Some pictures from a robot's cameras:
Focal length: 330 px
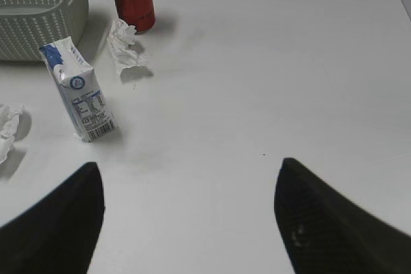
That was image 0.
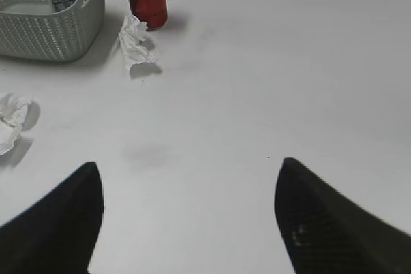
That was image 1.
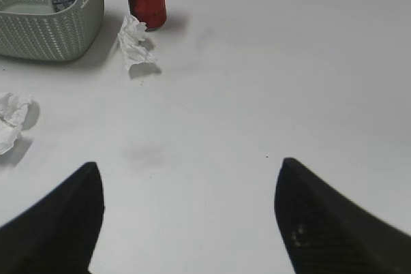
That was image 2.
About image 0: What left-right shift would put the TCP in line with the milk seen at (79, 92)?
left 112 millimeters

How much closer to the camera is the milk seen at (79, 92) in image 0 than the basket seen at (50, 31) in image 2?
91 millimeters

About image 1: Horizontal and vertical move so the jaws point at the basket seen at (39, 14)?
left 180 millimeters, up 17 millimeters

